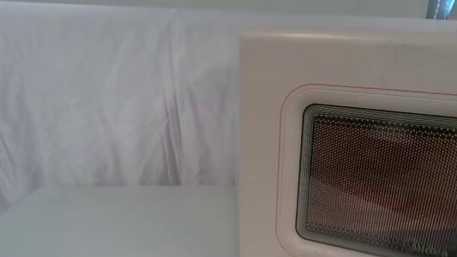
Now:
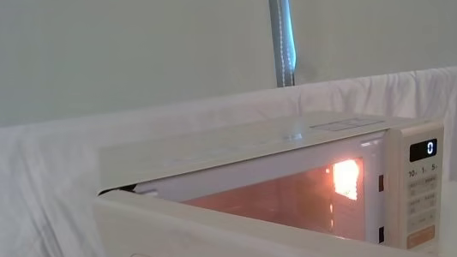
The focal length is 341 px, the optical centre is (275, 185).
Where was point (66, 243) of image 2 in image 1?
[186, 132]
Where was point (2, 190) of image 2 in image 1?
[146, 66]
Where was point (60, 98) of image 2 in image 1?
[207, 3]
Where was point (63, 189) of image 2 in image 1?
[195, 78]
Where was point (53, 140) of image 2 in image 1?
[197, 26]
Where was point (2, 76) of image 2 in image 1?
out of view
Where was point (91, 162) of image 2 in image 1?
[225, 57]
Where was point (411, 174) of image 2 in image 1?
out of view
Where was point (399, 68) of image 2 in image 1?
out of view
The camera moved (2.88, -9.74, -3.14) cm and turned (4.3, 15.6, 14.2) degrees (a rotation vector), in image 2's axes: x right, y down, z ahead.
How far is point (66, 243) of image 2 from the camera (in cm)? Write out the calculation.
Same point in image 1: (186, 132)
Lens distortion: small
Corrected for the turn = (186, 132) rotated by (-4.3, -15.6, -14.2) degrees = (69, 191)
Parallax in y = 191 - 243 = -52 px
Pixels from centre = 191 - 185 = 6 px
Depth = (focal length · move down - pixels from centre · move ahead) / parallax = (341 · (-9.74) - 6 · (-3.14)) / (-52) = (-3321.34 - (-18.84)) / (-52) = -3302.5 / (-52) = 63.5 cm
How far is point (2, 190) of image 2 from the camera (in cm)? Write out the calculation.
Same point in image 1: (146, 66)
Lens distortion: too large to triangulate
Depth by eye ≈ 56.3 cm
